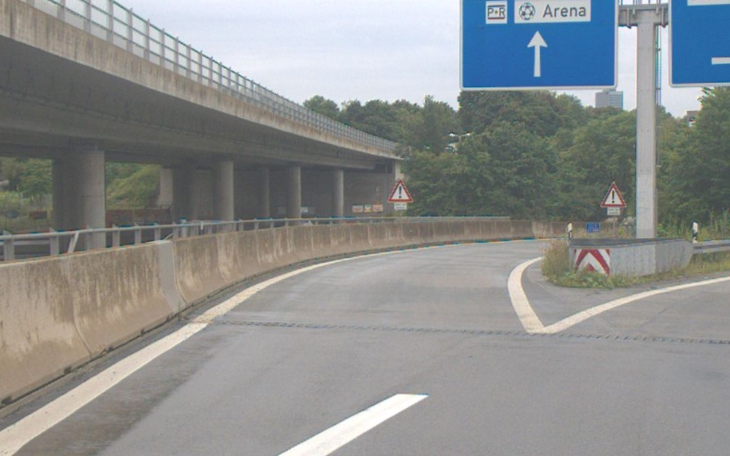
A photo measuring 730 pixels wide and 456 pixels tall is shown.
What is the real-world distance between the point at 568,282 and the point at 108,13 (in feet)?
39.9

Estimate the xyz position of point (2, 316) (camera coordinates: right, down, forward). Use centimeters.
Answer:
(-286, 67, 1028)

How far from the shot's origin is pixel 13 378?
10163 mm

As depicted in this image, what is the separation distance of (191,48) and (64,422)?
33.4 metres

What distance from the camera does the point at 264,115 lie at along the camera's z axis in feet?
198

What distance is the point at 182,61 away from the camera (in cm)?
4000

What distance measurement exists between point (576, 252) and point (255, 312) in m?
11.5

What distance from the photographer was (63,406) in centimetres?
1040

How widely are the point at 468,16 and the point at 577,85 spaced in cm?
388

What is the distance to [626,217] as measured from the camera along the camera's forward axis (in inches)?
2211

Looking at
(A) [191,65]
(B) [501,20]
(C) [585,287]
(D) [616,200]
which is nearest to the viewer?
(C) [585,287]

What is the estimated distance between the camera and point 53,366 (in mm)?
11320

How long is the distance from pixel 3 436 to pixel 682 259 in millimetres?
27542

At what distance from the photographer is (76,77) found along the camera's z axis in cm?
3181

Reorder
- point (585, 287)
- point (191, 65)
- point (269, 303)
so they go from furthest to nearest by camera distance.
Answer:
point (191, 65) > point (585, 287) > point (269, 303)

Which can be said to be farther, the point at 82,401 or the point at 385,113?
the point at 385,113

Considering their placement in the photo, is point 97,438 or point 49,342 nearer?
point 97,438

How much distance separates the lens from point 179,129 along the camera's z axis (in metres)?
50.6

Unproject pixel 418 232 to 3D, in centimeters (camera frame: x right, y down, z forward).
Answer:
(239, 19, 5776)

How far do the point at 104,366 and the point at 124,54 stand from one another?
62.1 ft

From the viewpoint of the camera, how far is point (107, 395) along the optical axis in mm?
11324

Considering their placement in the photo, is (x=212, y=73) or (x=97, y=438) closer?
(x=97, y=438)

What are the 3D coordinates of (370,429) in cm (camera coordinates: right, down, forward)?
(4, 142, 953)
